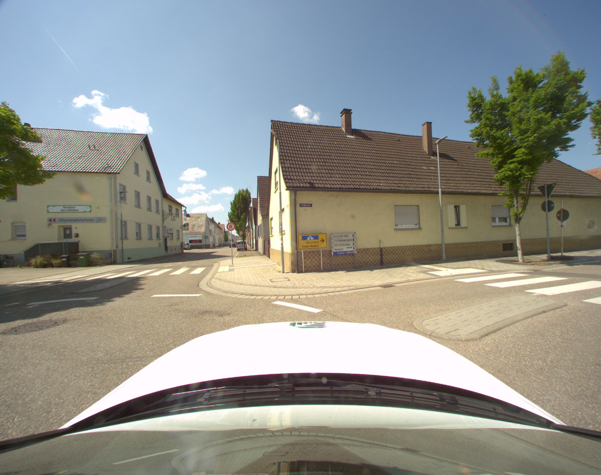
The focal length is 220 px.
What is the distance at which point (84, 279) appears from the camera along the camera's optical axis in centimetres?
1137

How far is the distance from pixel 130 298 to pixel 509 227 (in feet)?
64.8

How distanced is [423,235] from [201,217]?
5887 centimetres

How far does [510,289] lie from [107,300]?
36.6ft

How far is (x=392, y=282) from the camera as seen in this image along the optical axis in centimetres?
770

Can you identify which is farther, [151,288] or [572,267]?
[572,267]

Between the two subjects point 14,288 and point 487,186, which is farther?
point 487,186

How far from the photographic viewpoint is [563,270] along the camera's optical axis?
8583 millimetres

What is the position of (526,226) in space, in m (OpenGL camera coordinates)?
(14.47, 0.66, -14.66)

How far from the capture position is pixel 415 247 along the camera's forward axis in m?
12.2

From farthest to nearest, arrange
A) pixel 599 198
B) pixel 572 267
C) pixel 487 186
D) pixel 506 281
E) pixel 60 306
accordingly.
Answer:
pixel 599 198 → pixel 487 186 → pixel 572 267 → pixel 506 281 → pixel 60 306

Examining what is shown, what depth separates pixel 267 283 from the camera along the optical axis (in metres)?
8.03

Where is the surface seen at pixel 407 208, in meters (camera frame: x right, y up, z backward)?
(5.61, 1.47, -12.23)

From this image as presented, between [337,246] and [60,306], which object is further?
[337,246]

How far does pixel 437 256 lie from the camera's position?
1252 cm

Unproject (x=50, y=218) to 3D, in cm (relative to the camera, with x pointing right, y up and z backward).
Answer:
(-2094, 142, -1855)

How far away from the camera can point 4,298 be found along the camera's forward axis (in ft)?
24.9

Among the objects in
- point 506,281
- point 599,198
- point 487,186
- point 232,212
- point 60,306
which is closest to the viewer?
point 60,306

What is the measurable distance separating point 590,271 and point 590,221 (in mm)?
13830

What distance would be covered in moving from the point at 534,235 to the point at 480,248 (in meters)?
4.95

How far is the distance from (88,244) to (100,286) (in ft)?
49.9

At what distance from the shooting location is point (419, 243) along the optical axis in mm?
12307

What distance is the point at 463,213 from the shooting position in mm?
13120
